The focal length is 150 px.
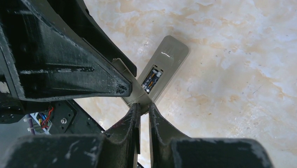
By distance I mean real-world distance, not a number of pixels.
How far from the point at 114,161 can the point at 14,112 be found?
13.31 inches

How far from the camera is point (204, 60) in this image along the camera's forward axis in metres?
0.252

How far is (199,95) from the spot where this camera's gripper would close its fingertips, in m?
0.140

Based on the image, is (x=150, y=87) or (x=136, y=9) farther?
(x=136, y=9)

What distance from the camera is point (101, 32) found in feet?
0.489

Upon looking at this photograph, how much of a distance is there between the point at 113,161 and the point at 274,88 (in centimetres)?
26.0

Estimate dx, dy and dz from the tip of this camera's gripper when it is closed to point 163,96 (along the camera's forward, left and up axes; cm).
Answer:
(13.1, -3.1, -0.1)

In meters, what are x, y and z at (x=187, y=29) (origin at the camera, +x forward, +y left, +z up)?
(0.259, -0.067, 0.095)

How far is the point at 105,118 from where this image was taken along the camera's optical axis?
1.078 ft

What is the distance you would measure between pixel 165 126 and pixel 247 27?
227 millimetres

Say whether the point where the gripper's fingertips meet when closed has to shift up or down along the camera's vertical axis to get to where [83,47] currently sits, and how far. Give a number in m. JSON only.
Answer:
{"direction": "up", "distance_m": 0.048}

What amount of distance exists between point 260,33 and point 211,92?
11.1cm

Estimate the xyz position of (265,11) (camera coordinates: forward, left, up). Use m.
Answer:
(0.218, -0.170, 0.108)

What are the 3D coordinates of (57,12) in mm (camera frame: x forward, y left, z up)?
(136, 83, 66)

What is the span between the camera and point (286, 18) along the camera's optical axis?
8.28 inches

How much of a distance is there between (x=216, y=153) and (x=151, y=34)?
0.899ft

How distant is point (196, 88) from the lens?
0.847ft

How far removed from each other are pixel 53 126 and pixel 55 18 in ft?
1.169

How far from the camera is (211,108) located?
25.0 cm

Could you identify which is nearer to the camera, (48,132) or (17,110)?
(17,110)

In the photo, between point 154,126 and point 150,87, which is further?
point 150,87

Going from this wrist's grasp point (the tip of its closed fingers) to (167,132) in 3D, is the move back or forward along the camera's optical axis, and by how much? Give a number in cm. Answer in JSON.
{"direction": "back", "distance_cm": 7.2}

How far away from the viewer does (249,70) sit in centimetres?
22.9

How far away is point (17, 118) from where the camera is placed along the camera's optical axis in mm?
304

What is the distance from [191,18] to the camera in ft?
0.840

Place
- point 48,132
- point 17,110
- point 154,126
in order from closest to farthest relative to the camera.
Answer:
1. point 154,126
2. point 17,110
3. point 48,132

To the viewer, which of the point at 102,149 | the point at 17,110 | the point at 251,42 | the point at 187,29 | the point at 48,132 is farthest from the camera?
the point at 48,132
